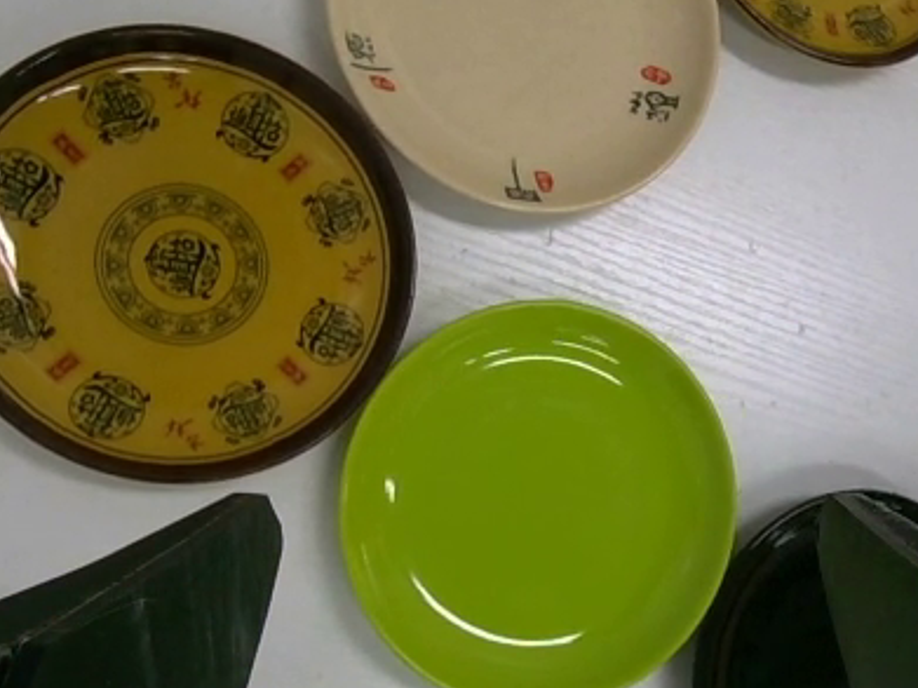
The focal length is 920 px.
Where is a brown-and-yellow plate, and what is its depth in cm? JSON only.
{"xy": [167, 252], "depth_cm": 30.9}
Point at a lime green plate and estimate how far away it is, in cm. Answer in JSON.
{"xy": [538, 510], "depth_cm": 34.8}
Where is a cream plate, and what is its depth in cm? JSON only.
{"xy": [522, 12], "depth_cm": 34.8}
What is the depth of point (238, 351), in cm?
31.4
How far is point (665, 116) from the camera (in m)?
0.357
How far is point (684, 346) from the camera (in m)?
0.370
